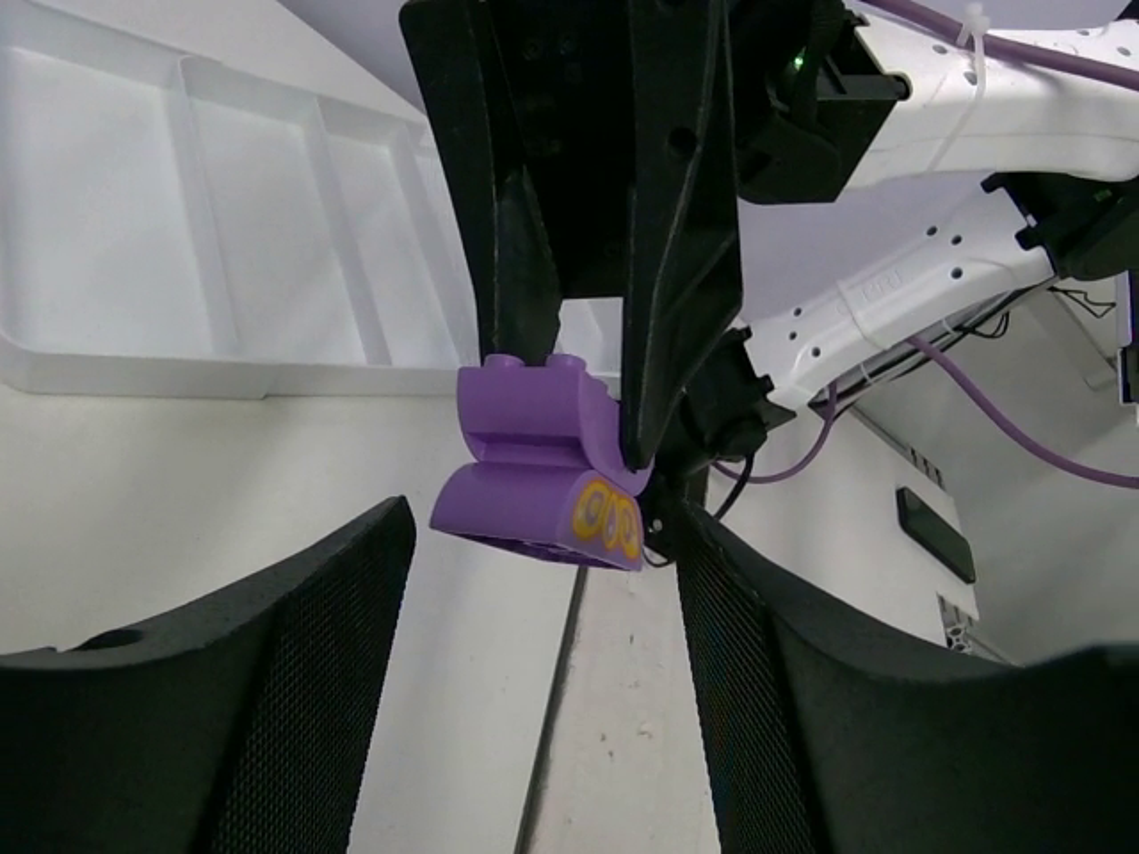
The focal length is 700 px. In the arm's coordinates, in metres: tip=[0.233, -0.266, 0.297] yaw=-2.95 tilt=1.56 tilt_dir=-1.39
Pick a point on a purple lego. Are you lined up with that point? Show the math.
Purple lego: pixel (547, 490)
Where the gripper would land if lowered straight down: (539, 514)
Gap right in the image: about -0.002 m
Gap up in the image: about 0.002 m
Image right, in the arm's axes = (cos(yaw), sin(yaw)) = (cos(-2.95), sin(-2.95)) = (-0.982, -0.190)
Image up, in the arm's axes = (-sin(yaw), cos(yaw)) = (0.190, -0.982)
Move = gap right * image right + gap up * image up = -0.002 * (-0.982, -0.190) + 0.002 * (0.190, -0.982) = (0.002, -0.002) m
Target = tip + move = (0.233, -0.266) + (0.002, -0.002) = (0.235, -0.268) m
Distance to move = sqrt(0.002^2 + (-0.002)^2) = 0.003 m
Lined up (within 0.02 m)? 0.003 < 0.02, so yes
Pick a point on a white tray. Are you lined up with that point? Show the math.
White tray: pixel (219, 232)
Where the gripper would land if lowered straight down: (539, 514)
Gap right in the image: about -0.109 m
Gap up in the image: about 0.325 m
Image right, in the arm's axes = (cos(yaw), sin(yaw)) = (cos(-2.95), sin(-2.95)) = (-0.982, -0.190)
Image up, in the arm's axes = (-sin(yaw), cos(yaw)) = (0.190, -0.982)
Move = gap right * image right + gap up * image up = -0.109 * (-0.982, -0.190) + 0.325 * (0.190, -0.982) = (0.169, -0.298) m
Target = tip + move = (0.233, -0.266) + (0.169, -0.298) = (0.402, -0.564) m
Distance to move = sqrt(0.169^2 + (-0.298)^2) = 0.343 m
Lined up (within 0.02 m)? 0.343 >= 0.02, so no
